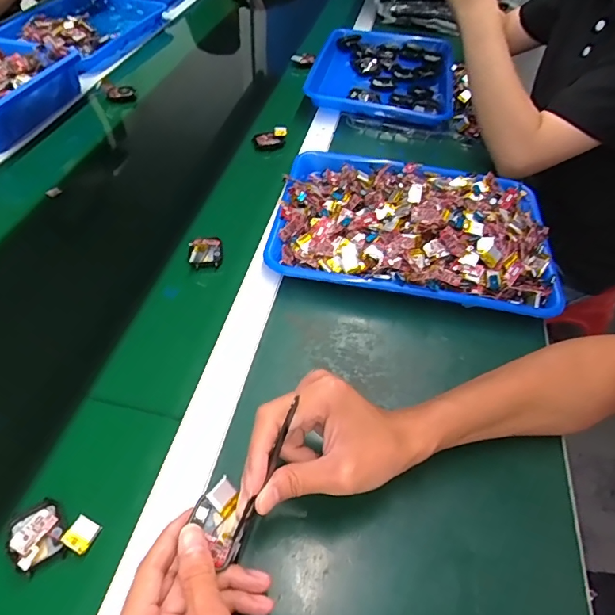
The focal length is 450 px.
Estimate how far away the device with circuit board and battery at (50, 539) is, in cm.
32.9
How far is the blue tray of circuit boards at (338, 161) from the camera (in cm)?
55.0
